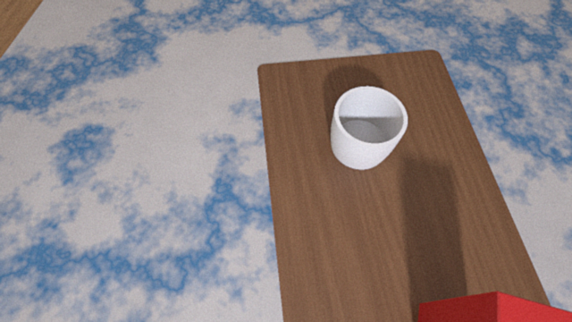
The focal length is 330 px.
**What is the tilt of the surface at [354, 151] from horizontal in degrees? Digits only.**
89

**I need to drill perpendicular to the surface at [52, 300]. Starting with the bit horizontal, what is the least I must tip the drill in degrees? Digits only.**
90

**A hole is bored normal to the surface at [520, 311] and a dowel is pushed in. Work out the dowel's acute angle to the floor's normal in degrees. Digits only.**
0

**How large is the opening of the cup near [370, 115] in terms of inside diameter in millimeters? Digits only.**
52

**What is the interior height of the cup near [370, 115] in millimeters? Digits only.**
42

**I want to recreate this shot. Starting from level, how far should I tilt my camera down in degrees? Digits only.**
63

